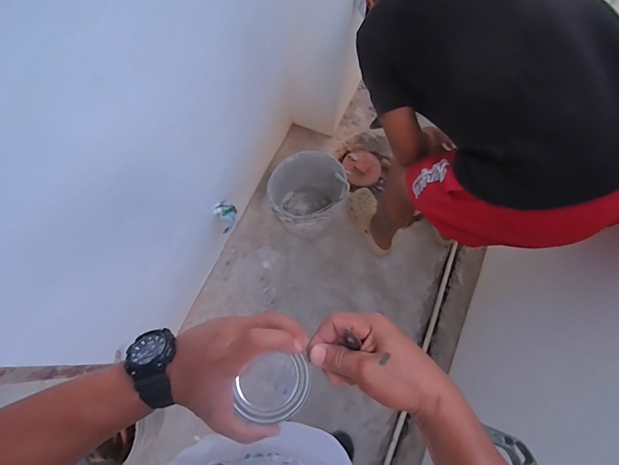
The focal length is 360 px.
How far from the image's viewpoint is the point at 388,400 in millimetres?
325

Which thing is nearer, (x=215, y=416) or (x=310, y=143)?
(x=215, y=416)

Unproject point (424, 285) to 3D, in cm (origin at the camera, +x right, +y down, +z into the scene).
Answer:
(47.2, 21.6, 149.5)

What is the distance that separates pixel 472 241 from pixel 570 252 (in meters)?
0.28

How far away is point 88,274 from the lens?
2.567 ft

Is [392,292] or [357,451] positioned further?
[392,292]

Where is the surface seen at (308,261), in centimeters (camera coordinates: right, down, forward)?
(-0.3, 11.7, 148.1)

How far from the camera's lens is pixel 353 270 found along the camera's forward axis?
57.05 inches

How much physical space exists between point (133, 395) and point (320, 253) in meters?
1.17

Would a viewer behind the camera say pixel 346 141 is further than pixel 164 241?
Yes

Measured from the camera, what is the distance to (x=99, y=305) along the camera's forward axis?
86.2cm

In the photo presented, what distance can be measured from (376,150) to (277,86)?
606 mm

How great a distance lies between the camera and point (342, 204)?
154.6 cm

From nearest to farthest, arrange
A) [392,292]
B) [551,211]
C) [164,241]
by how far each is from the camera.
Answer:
1. [551,211]
2. [164,241]
3. [392,292]

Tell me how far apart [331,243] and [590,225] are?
94.6 centimetres

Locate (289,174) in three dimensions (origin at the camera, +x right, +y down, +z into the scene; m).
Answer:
(-0.074, -0.216, 1.357)

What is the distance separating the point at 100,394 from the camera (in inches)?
13.06

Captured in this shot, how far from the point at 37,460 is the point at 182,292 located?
0.95 metres

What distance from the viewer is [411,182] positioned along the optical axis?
0.87 metres

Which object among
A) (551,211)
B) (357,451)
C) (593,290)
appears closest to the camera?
(551,211)

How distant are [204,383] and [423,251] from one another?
132.5cm

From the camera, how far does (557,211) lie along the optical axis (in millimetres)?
644

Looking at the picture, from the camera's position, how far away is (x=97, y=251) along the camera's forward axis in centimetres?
78.2
